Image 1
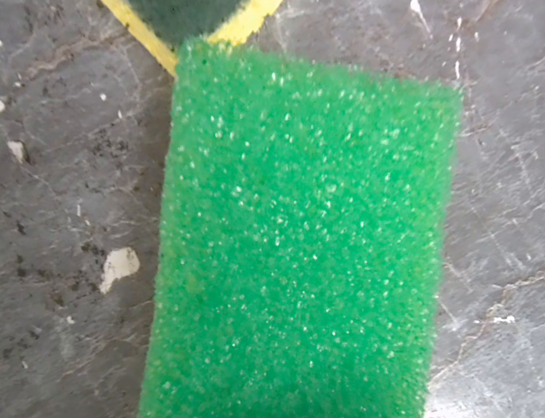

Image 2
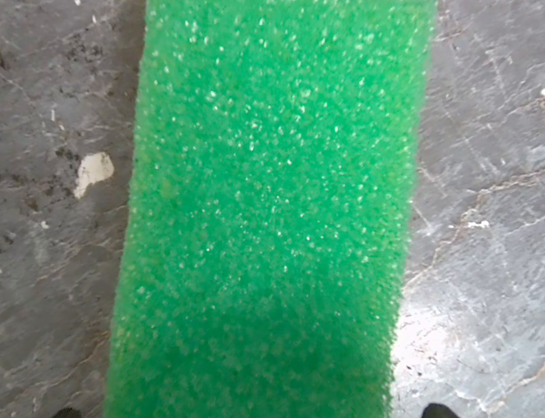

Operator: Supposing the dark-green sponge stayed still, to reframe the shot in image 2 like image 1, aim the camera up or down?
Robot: up
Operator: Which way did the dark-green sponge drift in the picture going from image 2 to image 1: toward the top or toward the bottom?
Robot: toward the bottom
